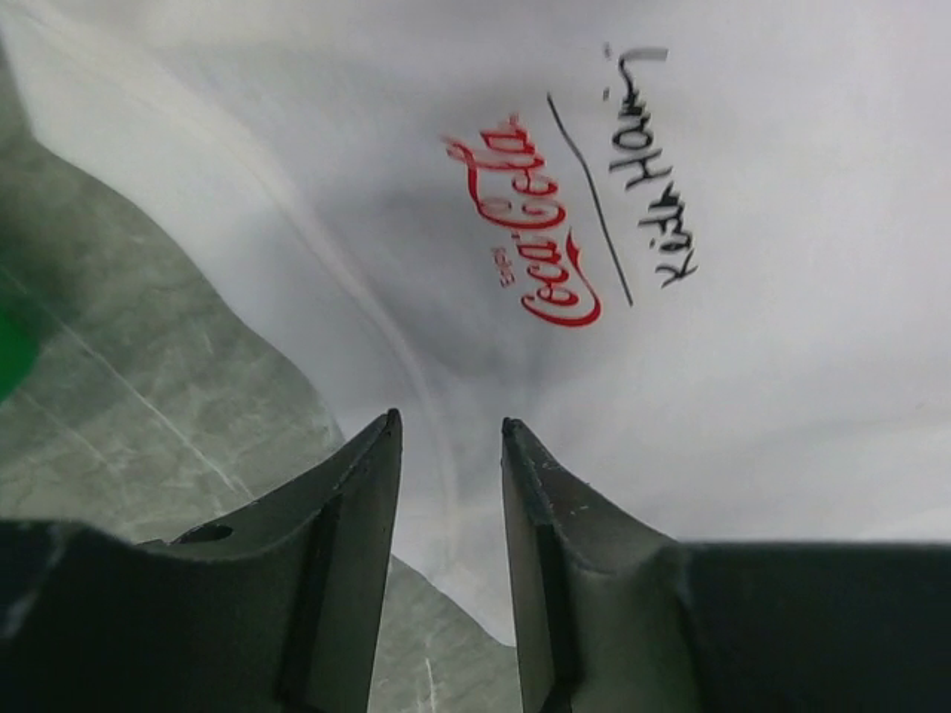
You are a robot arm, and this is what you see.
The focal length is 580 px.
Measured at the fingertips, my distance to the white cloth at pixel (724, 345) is 82 millimetres.
